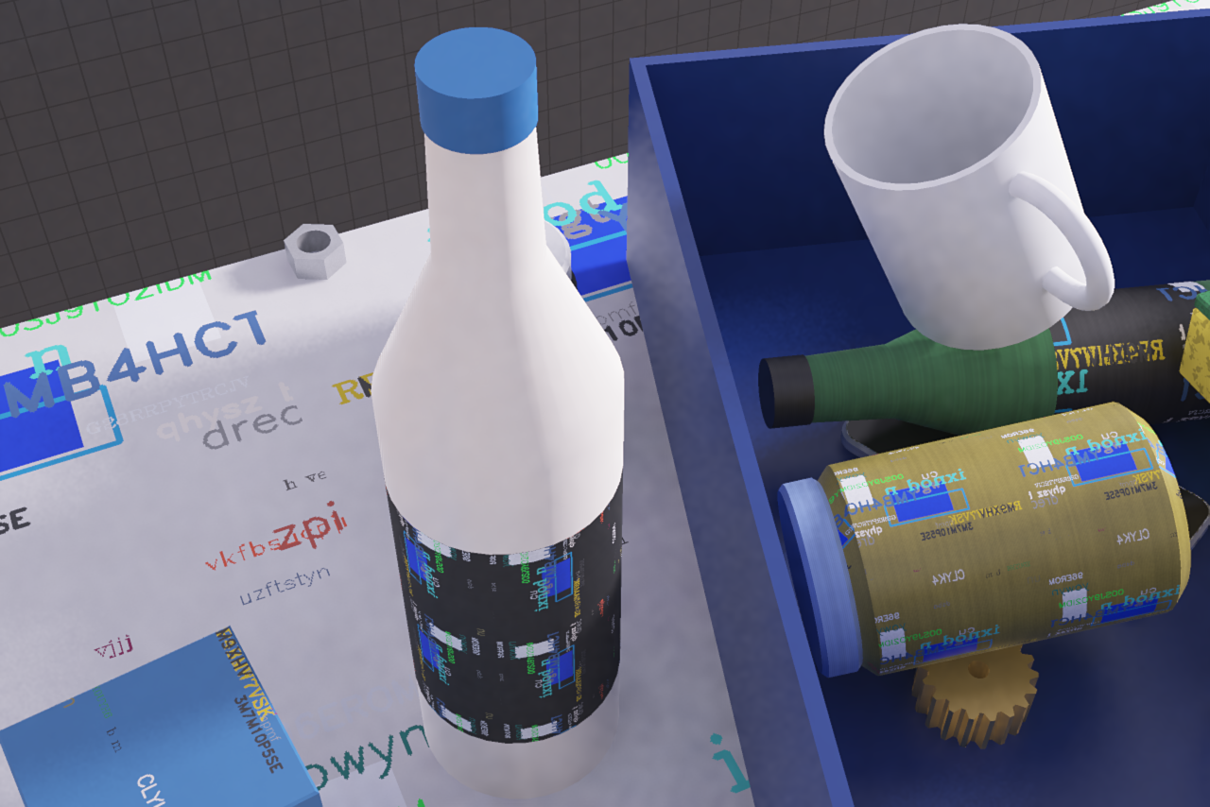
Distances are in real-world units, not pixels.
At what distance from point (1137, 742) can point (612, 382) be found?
0.906ft

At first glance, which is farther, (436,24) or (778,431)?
(436,24)

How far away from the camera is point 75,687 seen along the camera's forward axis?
24.36 inches

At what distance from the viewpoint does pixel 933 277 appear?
61.4cm

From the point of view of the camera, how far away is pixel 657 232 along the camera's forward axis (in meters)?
0.672

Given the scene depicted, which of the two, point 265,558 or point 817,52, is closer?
point 265,558

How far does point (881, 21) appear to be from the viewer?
111.2cm

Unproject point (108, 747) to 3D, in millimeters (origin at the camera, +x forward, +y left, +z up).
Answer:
(454, 143, -99)

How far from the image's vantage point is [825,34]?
109.8 centimetres

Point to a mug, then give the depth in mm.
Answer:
(981,216), 583 mm

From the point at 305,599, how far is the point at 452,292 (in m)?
0.258

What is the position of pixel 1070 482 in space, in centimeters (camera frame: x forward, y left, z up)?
(55.1, -16.3, -2.8)

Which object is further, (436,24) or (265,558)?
(436,24)

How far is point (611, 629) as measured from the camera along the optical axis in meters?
0.543

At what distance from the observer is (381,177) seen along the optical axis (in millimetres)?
1022

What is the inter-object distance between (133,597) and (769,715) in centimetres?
27.5

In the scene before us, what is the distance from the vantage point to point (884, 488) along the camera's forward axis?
0.561 metres

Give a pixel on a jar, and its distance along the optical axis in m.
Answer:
(985, 541), 0.548 m

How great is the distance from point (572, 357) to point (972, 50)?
0.849ft
